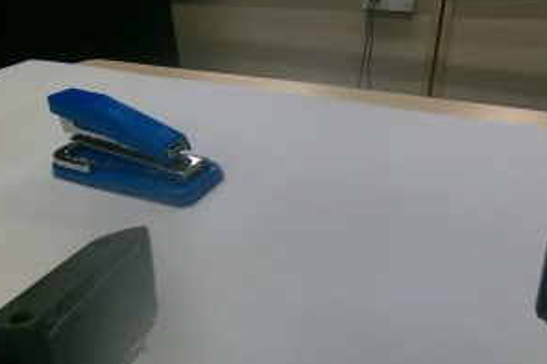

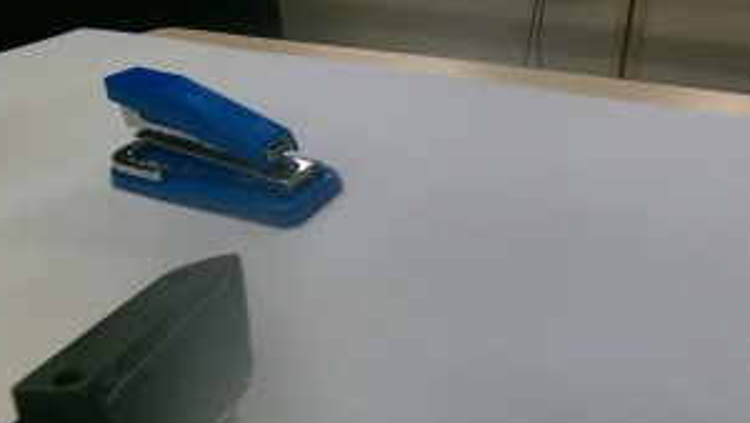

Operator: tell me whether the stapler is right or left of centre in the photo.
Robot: left
